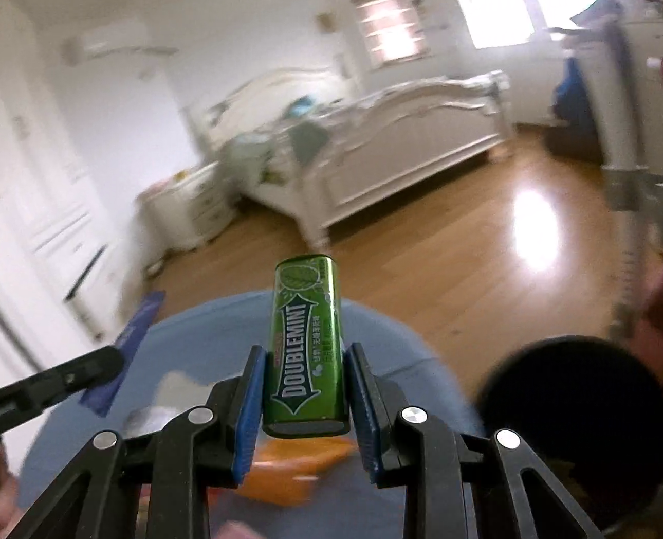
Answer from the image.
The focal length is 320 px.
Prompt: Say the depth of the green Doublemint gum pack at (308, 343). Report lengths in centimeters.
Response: Estimated at 11.4 cm.

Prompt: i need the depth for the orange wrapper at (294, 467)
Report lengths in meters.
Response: 0.201 m from the camera.

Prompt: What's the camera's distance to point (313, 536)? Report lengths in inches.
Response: Depth: 6.4 in.

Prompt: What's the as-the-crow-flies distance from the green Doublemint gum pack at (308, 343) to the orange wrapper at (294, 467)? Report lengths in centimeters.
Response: Just about 14.8 cm.

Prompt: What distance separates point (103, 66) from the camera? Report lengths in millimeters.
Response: Maybe 1887 mm.

